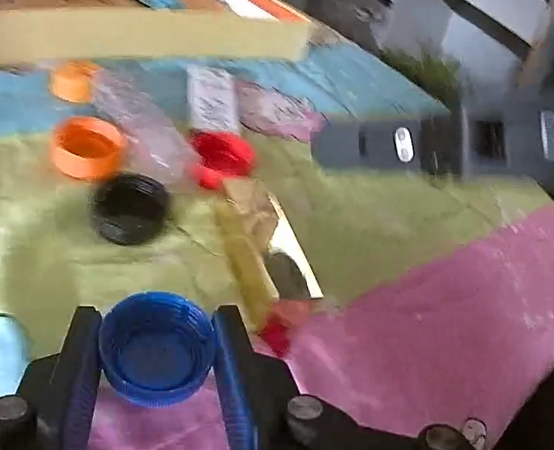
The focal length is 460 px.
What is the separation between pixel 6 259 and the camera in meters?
0.133

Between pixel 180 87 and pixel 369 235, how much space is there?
13.8cm

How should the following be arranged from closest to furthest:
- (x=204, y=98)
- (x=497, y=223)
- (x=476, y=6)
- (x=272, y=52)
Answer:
(x=204, y=98) < (x=497, y=223) < (x=272, y=52) < (x=476, y=6)

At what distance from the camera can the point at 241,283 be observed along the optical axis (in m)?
0.163

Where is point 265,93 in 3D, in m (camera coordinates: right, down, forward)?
(-0.006, -0.082, 0.286)

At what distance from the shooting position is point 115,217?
0.510 ft

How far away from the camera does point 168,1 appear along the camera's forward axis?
1.107 feet

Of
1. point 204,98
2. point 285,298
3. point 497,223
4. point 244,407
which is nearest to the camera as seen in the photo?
point 244,407

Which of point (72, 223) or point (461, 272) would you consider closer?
point (72, 223)

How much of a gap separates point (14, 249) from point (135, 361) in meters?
0.063

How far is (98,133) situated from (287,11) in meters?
0.232

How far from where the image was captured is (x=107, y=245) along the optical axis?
15.5cm

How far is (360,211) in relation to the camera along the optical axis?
0.221m

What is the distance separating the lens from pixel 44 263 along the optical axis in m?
0.138

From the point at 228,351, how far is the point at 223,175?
0.106 meters

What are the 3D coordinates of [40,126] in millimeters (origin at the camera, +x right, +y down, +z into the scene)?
(-108, -46, 190)

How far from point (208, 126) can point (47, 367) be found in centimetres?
15.3

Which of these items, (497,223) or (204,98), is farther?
(497,223)

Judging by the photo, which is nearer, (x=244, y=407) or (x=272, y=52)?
(x=244, y=407)

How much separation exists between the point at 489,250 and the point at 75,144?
0.717ft

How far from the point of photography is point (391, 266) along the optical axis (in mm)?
198

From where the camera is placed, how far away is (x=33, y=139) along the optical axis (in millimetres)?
182

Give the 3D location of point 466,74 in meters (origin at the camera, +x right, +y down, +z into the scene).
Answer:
(0.701, -0.506, 1.495)
